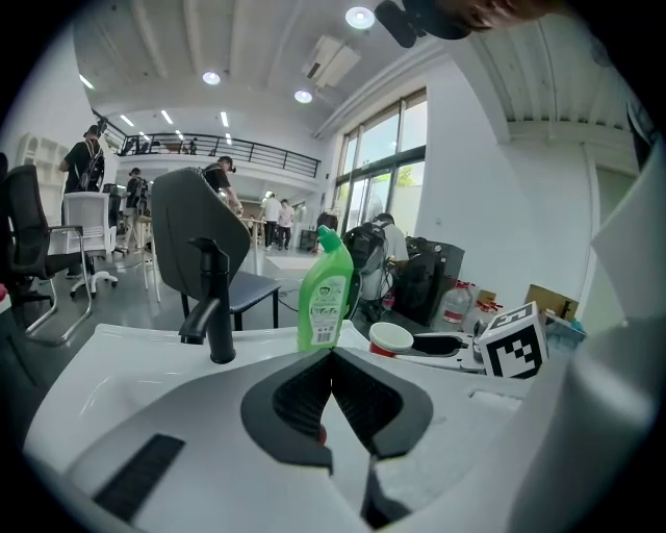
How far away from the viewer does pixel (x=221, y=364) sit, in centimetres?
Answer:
About 21.0 cm.
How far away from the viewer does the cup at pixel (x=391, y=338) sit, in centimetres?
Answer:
About 24.3 cm.
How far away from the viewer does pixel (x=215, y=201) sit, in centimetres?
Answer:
About 31.5 cm.
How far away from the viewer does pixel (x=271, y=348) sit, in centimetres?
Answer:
About 28.4 cm.
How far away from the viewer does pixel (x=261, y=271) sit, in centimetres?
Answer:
About 229.3 cm.
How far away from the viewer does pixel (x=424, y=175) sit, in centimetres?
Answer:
About 212.0 cm.
